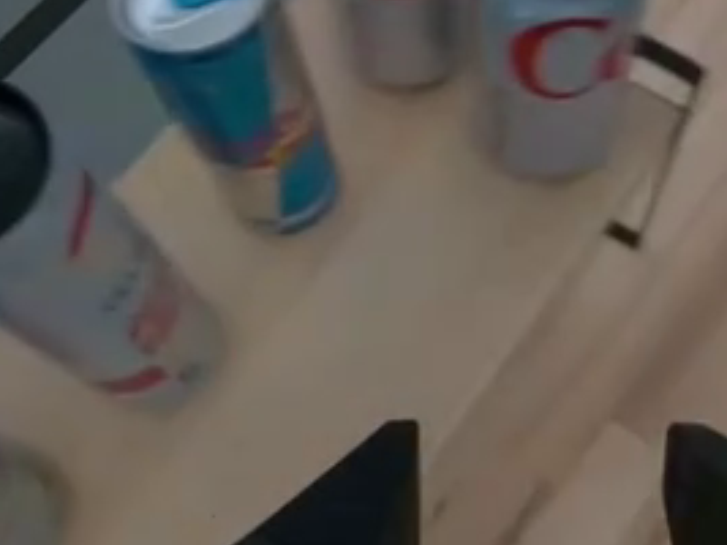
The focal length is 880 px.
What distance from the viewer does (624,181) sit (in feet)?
1.273

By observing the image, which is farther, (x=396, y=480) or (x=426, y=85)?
(x=426, y=85)

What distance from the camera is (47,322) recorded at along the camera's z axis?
0.876 ft

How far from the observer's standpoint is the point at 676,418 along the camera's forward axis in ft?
1.598

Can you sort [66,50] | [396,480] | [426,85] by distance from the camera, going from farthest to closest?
[66,50], [426,85], [396,480]

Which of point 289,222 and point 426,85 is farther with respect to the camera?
point 426,85

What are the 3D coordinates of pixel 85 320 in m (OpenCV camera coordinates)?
(-0.082, 0.015, 0.276)

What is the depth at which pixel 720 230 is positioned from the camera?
0.528m

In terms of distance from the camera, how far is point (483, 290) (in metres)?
0.378

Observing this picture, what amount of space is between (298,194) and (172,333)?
0.080m

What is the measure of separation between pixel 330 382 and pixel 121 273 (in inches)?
4.53

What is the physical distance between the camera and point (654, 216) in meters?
0.537

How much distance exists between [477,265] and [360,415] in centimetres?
8.2

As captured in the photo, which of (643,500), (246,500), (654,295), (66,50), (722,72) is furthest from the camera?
(66,50)

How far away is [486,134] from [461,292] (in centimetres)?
7.2

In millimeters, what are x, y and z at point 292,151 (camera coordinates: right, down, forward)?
(-25, -46, 344)

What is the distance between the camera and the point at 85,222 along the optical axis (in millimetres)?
261

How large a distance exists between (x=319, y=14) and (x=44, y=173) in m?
0.229

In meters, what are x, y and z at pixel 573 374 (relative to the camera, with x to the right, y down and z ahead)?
(0.124, 0.060, 0.506)

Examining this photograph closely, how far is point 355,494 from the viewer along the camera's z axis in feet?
0.270

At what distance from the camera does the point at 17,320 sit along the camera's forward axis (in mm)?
262

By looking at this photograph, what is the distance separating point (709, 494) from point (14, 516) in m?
0.292

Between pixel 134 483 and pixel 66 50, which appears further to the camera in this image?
pixel 66 50
